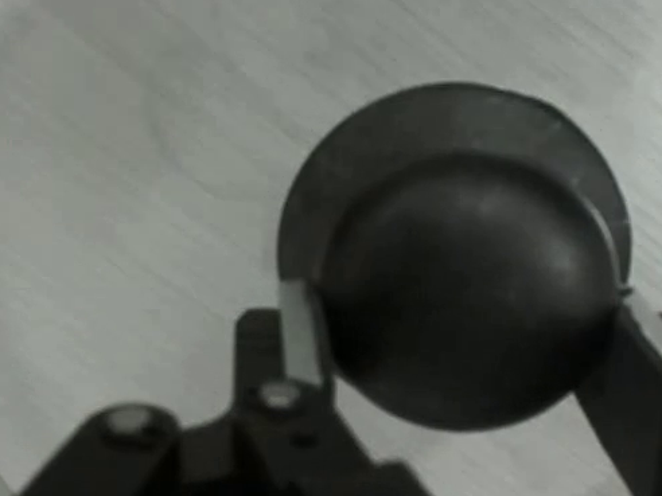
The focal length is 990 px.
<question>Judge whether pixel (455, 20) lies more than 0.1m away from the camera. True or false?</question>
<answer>True</answer>
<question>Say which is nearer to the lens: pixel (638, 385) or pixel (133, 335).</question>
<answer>pixel (638, 385)</answer>
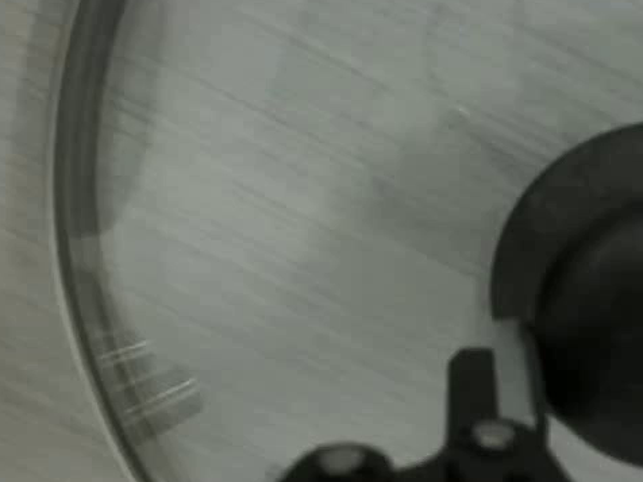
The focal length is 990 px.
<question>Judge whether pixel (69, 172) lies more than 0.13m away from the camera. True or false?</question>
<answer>True</answer>
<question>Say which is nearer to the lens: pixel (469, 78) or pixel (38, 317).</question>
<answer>pixel (469, 78)</answer>
